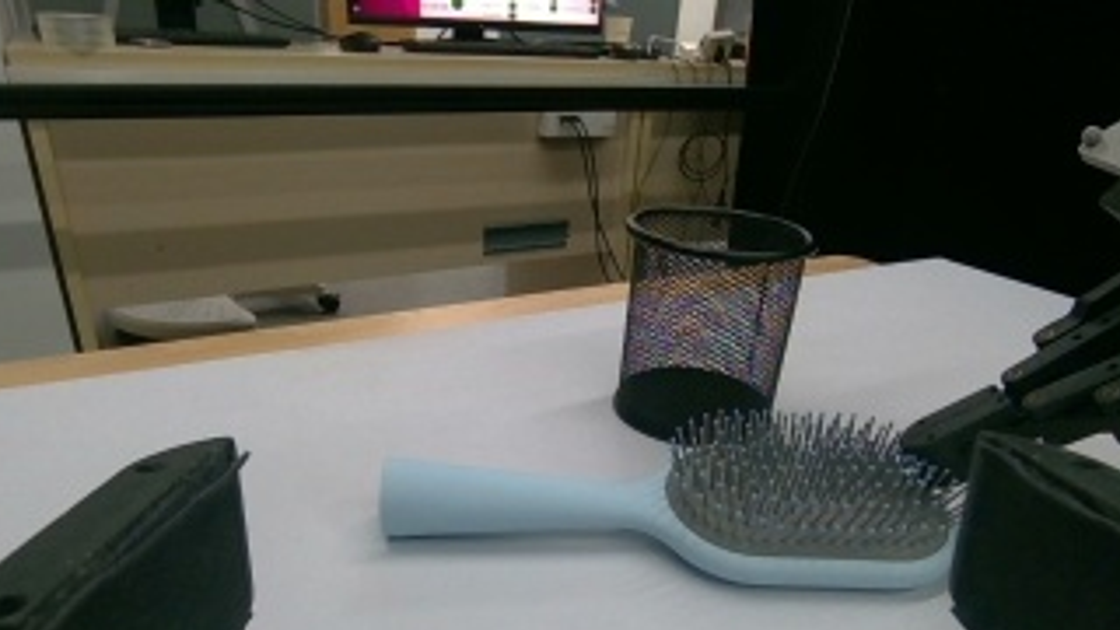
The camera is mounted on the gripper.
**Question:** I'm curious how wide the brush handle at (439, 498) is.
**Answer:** Roughly 0.8 inches

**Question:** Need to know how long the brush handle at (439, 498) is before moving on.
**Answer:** Roughly 3.8 inches

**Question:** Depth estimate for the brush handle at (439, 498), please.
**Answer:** Roughly 11.3 inches

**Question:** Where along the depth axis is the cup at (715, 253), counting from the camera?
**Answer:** Roughly 12.9 inches

